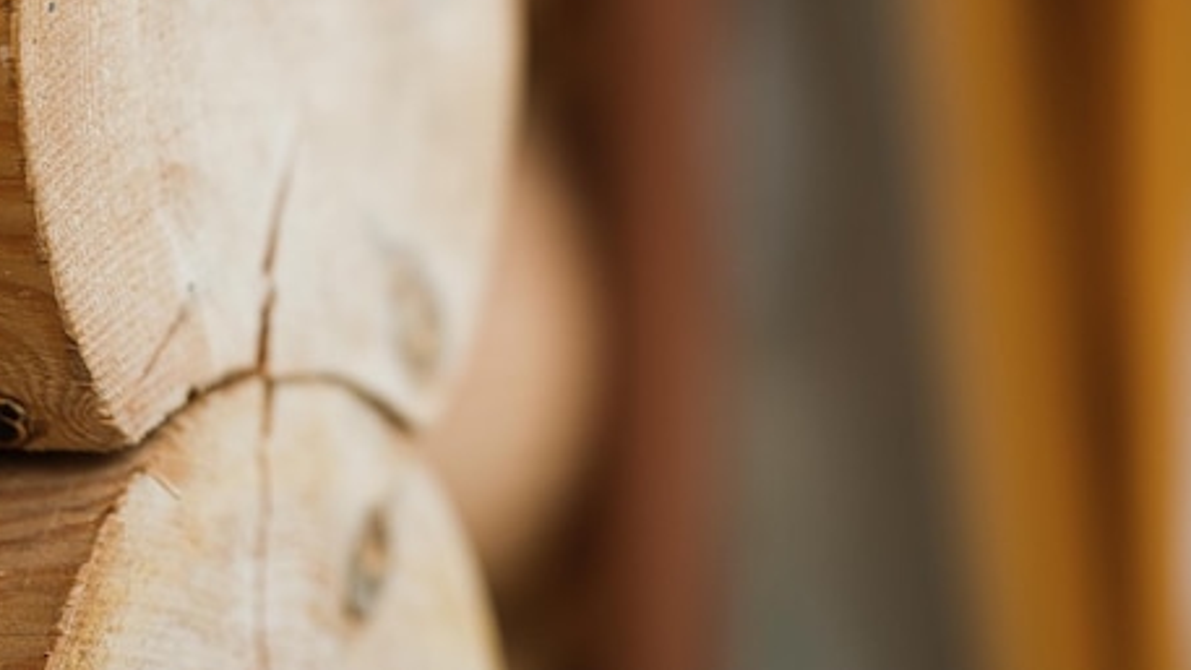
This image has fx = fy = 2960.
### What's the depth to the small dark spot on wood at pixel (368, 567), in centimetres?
around 76.0 cm

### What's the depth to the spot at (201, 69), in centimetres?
around 70.0 cm

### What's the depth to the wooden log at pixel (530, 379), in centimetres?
around 123.0 cm

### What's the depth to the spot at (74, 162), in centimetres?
around 66.1 cm

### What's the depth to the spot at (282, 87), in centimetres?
around 73.4 cm

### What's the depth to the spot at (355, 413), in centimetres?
around 77.3 cm

